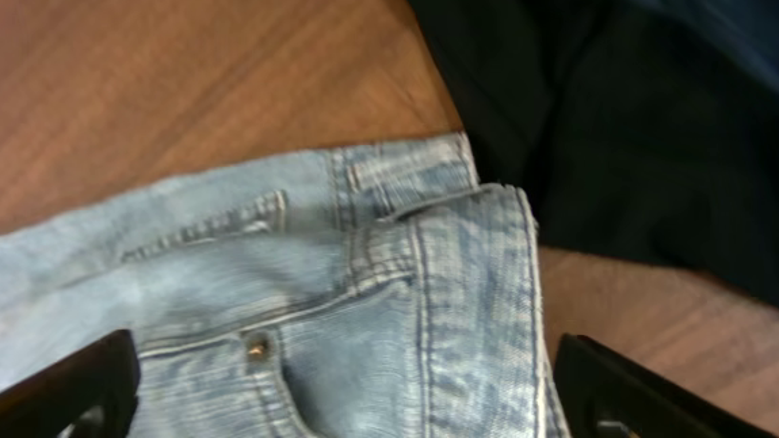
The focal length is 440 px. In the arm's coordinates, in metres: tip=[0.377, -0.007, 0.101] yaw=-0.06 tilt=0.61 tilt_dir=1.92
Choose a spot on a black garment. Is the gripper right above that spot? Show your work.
Black garment: at (621, 121)
Spot straight below the gripper: (398, 318)
Gap right in the picture ≈ 0.082 m
Gap up in the picture ≈ 0.072 m
Picture right, in the arm's axes = (cos(yaw), sin(yaw)) = (cos(-0.06), sin(-0.06)) = (0.998, -0.060)
Picture up, in the arm's axes = (-sin(yaw), cos(yaw)) = (0.060, 0.998)
Move = gap right · picture right + gap up · picture up = 0.082 · (0.998, -0.060) + 0.072 · (0.060, 0.998) = (0.086, 0.067) m
Target = tip + move = (0.377, -0.007) + (0.086, 0.067) = (0.463, 0.060) m
Distance to move = √(0.086² + 0.067²) = 0.109 m
Lined up (within 0.02 m)? 0.109 ≥ 0.02, so no
